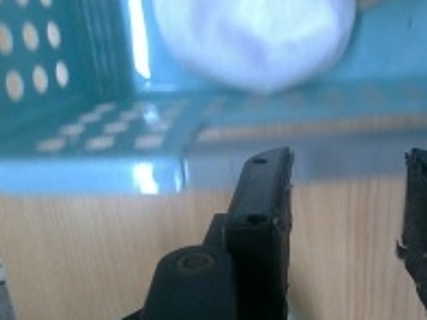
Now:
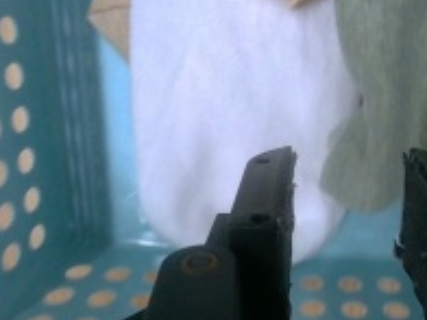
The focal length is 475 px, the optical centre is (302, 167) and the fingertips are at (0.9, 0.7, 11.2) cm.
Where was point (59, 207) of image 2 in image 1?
[80, 52]
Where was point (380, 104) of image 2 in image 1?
out of view
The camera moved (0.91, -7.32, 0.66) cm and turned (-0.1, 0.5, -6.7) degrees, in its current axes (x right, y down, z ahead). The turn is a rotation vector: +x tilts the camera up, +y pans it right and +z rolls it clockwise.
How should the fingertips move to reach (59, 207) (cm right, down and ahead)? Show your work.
Match in image 1: (80, 52)
Lens distortion: small
Without the rotation = (80, 52) rotated by (0.1, -0.5, 6.7) degrees = (90, 25)
Shift in y = 25 - 207 = -182 px
Pixels from centre = 25 - 167 = -142 px
Depth = (focal length * move down - pixels from centre * move ahead) / shift = (475 * (-7.32) - (-142) * 0.66) / (-182) = (-3477 - (-93.72)) / (-182) = -3383.28 / (-182) = 18.6 cm
Right of the camera = (x - centre x) * depth / focal length = (59 - 302) * 18.6 / 475 = -9.5 cm
Down from the camera = (y - centre y) * depth / focal length = (207 - 167) * 18.6 / 475 = 1.6 cm
Offset = (right, down, depth) - fingertips = (-9.5, 1.6, 18.6) - (0.9, 0.7, 11.2) = (-10.4, 0.9, 7.4) cm
If I closed now, would that point be between the fingertips? no
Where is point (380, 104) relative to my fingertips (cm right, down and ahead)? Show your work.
Match in image 1: out of view, so can't triangulate
Estimated depth ~ 14.3 cm
Right of the camera = (x - centre x) * depth / focal length = (380 - 302) * 14.3 / 475 = 2.3 cm
Down from the camera = (y - centre y) * depth / focal length = (104 - 167) * 14.3 / 475 = -1.9 cm
Offset = (right, down, depth) - fingertips = (2.3, -1.9, 14.3) - (0.9, 0.7, 11.2) = (1.4, -2.6, 3.1) cm
If I closed now, would that point be between the fingertips? no
